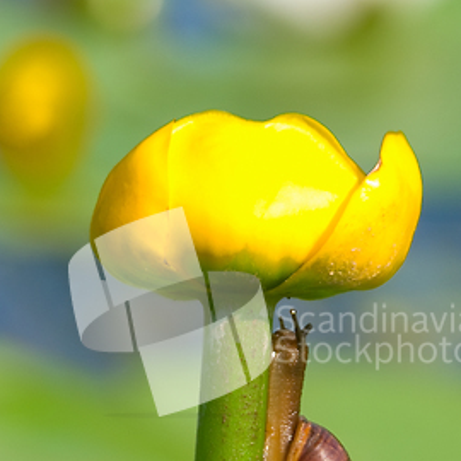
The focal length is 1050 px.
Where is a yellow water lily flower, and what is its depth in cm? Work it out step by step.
Location: (272, 200)
Opposite edges: (108, 176), (415, 224)
Size in pixels = √((415 − 108)² + (224 − 176)²) = 311 px
Actual size ≈ 3.5 cm
Depth = focal length × actual size ÷ size in pixels = 1050 × 3.5 ÷ 311 = 11.8 cm
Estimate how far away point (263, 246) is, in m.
0.117
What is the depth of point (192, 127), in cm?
11.8
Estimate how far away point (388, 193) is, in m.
0.121
